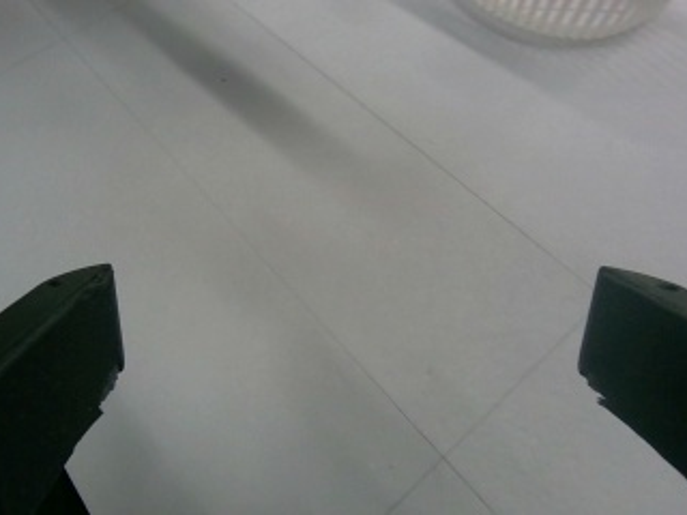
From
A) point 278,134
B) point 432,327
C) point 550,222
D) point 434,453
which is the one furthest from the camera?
point 278,134

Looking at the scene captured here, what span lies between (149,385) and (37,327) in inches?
5.05

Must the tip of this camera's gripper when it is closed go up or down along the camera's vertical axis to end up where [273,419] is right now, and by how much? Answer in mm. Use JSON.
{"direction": "down", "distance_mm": 55}

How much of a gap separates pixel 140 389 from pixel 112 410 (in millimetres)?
13

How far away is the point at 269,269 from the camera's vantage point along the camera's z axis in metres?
0.202

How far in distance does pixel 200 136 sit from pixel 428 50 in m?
0.132

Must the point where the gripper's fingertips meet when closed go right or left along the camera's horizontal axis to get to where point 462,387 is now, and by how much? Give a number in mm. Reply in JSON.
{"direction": "right", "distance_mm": 45}

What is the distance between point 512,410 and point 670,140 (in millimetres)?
154

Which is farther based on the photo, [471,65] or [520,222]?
[471,65]

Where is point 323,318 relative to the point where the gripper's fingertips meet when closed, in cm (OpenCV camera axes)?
(-0.8, 1.9, 8.0)

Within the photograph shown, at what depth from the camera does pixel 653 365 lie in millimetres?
82

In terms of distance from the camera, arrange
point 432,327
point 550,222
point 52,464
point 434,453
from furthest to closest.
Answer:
point 550,222 > point 432,327 > point 434,453 > point 52,464

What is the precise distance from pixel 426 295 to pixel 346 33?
0.531 ft

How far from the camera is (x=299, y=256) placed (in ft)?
0.671

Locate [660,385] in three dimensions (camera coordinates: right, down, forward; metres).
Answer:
(0.052, 0.021, 0.081)

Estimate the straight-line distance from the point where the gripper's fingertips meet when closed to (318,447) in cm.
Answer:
8.7

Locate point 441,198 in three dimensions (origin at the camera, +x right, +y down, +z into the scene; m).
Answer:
(0.044, -0.027, 0.217)

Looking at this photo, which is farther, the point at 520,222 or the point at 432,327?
the point at 520,222

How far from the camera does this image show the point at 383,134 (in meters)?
0.234

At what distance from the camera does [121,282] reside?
0.651ft

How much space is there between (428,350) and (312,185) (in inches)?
3.61

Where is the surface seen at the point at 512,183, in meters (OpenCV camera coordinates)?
(0.077, -0.034, 0.221)

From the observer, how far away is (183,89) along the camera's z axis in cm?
24.8

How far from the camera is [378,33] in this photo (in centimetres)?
26.5

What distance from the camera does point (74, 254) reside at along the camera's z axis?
0.204m

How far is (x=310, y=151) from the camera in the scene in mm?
229
